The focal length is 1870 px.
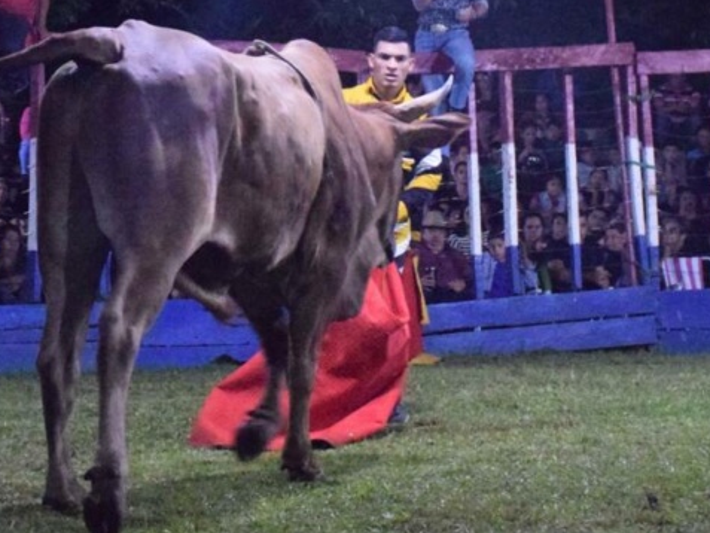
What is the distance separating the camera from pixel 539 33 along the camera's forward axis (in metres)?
18.9

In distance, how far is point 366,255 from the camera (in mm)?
7827

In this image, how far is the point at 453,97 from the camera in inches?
520

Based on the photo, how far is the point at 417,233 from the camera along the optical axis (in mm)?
13178

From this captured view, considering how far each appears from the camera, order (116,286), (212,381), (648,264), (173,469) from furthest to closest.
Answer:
1. (648,264)
2. (212,381)
3. (173,469)
4. (116,286)

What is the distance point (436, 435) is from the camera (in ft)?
26.8

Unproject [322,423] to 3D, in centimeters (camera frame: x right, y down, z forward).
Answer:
(-15, 70, 833)

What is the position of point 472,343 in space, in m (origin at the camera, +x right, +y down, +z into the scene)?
(0.82, 0.53, 13.03)

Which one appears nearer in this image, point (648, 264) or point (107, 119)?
point (107, 119)

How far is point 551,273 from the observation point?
14.1 metres

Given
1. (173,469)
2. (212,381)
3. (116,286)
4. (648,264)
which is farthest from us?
(648,264)

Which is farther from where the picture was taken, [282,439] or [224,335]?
[224,335]

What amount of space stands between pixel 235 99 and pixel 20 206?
608 centimetres

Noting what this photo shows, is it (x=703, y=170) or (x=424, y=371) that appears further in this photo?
(x=703, y=170)

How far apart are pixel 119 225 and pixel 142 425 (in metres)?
2.72

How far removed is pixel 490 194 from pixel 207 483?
7.67m

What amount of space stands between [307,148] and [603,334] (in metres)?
6.52

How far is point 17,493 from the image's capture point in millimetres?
6618

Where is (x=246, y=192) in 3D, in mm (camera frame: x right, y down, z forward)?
(-387, -262, 6643)

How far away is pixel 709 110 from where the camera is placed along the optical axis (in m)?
15.5

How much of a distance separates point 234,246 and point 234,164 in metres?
0.31

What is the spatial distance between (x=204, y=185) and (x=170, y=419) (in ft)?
9.26

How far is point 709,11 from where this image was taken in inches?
723
